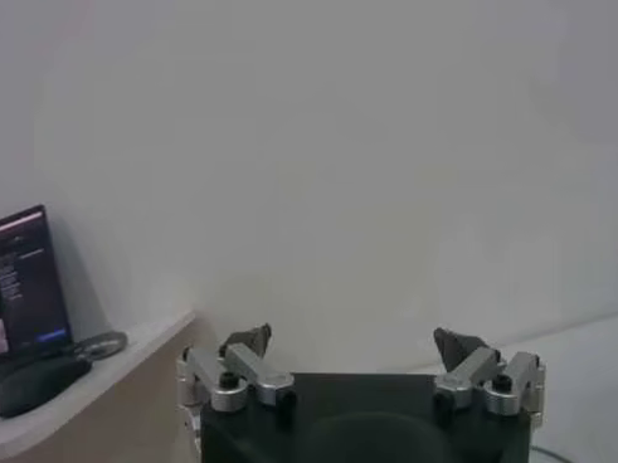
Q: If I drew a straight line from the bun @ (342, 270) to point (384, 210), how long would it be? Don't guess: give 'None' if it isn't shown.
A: None
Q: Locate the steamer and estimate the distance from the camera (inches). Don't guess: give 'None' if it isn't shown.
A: None
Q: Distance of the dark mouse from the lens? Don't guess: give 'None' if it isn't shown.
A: 18.8 inches
